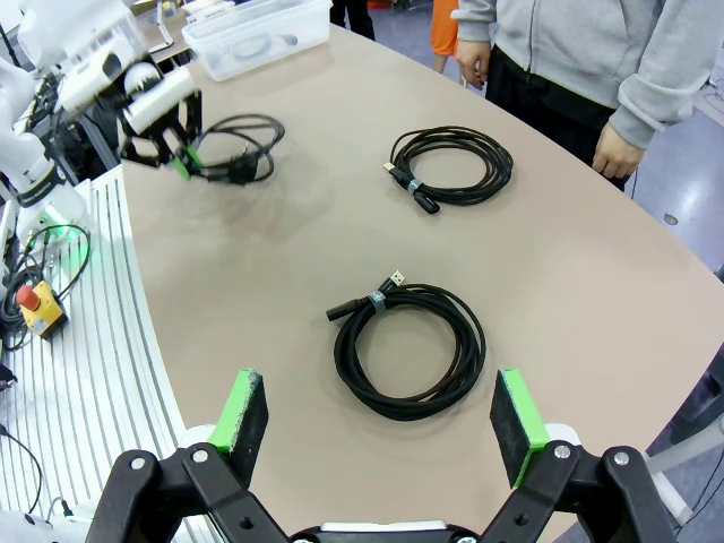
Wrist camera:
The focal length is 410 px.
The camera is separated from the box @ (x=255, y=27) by 70 cm.
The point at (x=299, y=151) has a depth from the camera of 58 cm.
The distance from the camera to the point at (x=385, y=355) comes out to 38 cm.
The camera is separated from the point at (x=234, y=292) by 44 cm.
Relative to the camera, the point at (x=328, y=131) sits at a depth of 60 cm.
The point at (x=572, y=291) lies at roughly 39 cm from the camera.
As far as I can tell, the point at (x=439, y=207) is 47 cm from the camera.
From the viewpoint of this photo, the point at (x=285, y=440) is 34 cm away.
